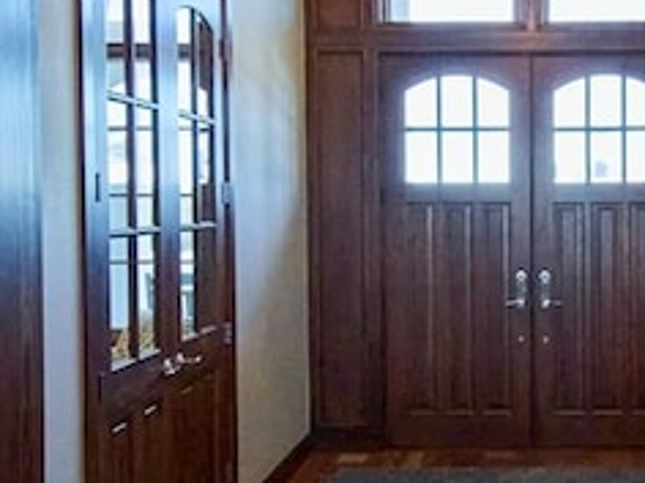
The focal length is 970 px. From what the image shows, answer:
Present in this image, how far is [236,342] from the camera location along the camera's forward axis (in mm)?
4458

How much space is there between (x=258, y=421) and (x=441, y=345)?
55.8 inches

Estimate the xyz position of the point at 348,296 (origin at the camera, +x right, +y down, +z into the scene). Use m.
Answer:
(0.17, 0.32, 5.86)

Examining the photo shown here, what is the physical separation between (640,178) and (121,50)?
333cm

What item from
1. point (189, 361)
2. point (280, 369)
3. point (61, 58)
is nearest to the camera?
point (61, 58)

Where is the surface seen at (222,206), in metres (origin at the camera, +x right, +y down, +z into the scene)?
(-0.40, -0.15, 4.29)

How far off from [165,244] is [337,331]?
2394 mm

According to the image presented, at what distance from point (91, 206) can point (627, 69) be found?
3548 mm

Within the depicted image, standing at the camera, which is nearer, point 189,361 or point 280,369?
point 189,361

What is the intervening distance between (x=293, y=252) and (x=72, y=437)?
8.75 ft

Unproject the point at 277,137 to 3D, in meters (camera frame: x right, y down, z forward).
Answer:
(-0.22, -0.55, 5.22)

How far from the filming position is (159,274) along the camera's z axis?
362cm

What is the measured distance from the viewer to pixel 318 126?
229 inches

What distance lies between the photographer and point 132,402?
11.1ft

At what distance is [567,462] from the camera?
17.7 ft

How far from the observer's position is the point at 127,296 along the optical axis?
3.37 metres

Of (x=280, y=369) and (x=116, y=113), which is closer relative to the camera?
(x=116, y=113)

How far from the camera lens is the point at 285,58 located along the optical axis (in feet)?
17.8

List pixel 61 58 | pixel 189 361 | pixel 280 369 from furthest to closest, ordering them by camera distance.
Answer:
pixel 280 369, pixel 189 361, pixel 61 58

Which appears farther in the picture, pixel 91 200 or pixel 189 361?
pixel 189 361

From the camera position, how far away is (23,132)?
6.40 ft

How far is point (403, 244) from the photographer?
580 cm

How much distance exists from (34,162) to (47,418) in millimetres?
1041
